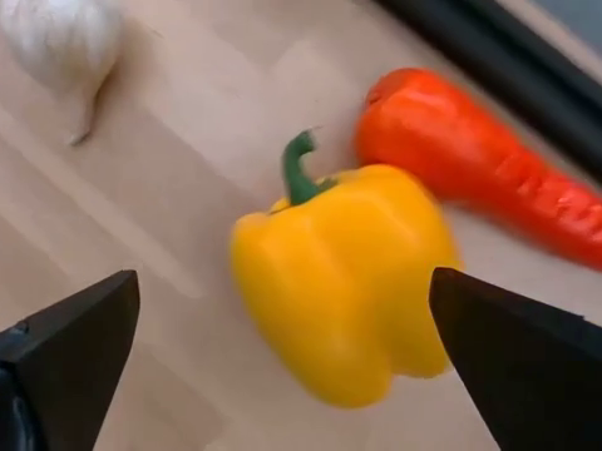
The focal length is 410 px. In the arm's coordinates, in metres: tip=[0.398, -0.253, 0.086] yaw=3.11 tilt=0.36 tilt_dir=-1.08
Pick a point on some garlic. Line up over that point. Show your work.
Garlic: at (63, 31)
Going straight down, the gripper lands at: (286, 286)
Gap right in the picture ≈ -0.088 m
Gap up in the picture ≈ 0.092 m
Picture right, in the arm's axes = (cos(yaw), sin(yaw)) = (cos(3.11), sin(3.11)) = (-1.000, 0.032)
Picture up, in the arm's axes = (-sin(yaw), cos(yaw)) = (-0.032, -1.000)
Move = gap right × picture right + gap up × picture up = -0.088 × (-1.000, 0.032) + 0.092 × (-0.032, -1.000) = (0.085, -0.095) m
Target = tip + move = (0.398, -0.253) + (0.085, -0.095) = (0.483, -0.348) m
Length of the move = √(0.085² + (-0.095)²) = 0.127 m
Lined up before the move (within 0.02 m)? 0.127 ≥ 0.02, so no
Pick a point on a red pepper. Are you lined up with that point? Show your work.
Red pepper: at (428, 132)
Going straight down, the gripper lands at: (286, 286)
Gap right in the picture ≈ 0.047 m
Gap up in the picture ≈ 0.052 m
Picture right, in the arm's axes = (cos(yaw), sin(yaw)) = (cos(3.11), sin(3.11)) = (-1.000, 0.032)
Picture up, in the arm's axes = (-sin(yaw), cos(yaw)) = (-0.032, -1.000)
Move = gap right × picture right + gap up × picture up = 0.047 × (-1.000, 0.032) + 0.052 × (-0.032, -1.000) = (-0.049, -0.050) m
Target = tip + move = (0.398, -0.253) + (-0.049, -0.050) = (0.349, -0.303) m
Length of the move = √((-0.049)² + (-0.050)²) = 0.070 m
Lined up (within 0.02 m)? 0.070 ≥ 0.02, so no
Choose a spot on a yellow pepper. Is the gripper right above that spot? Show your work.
Yellow pepper: at (339, 254)
Going straight down, the gripper lands at: (286, 286)
Gap right in the picture ≈ 0.016 m
Gap up in the picture ≈ 0.011 m
Picture right, in the arm's axes = (cos(yaw), sin(yaw)) = (cos(3.11), sin(3.11)) = (-1.000, 0.032)
Picture up, in the arm's axes = (-sin(yaw), cos(yaw)) = (-0.032, -1.000)
Move = gap right × picture right + gap up × picture up = 0.016 × (-1.000, 0.032) + 0.011 × (-0.032, -1.000) = (-0.016, -0.010) m
Target = tip + move = (0.398, -0.253) + (-0.016, -0.010) = (0.382, -0.263) m
Length of the move = √((-0.016)² + (-0.010)²) = 0.019 m
Lined up (within 0.02 m)? 0.019 < 0.02, so yes
